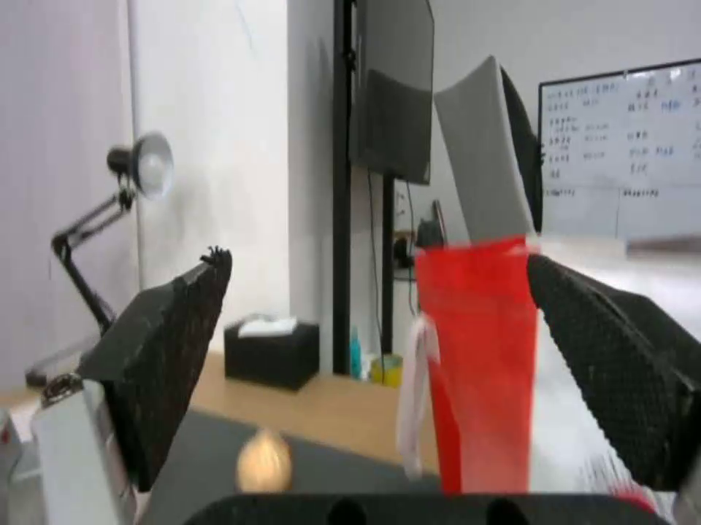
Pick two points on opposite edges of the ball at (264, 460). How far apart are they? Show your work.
True size: about 7.6 cm
Opposite edges: (237, 460), (291, 460)
Size in the image = 291 - 237 = 54 px
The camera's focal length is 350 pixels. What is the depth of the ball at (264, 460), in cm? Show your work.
Distance = focal length * true size / size in the image = 350 * 7.6 / 54 = 49.3 cm
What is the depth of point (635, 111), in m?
2.235
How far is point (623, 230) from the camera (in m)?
2.287
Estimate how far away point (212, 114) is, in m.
0.973
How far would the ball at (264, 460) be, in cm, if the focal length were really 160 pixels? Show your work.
Distance = focal length * true size / size in the image = 160 * 7.6 / 54 = 22.5 cm
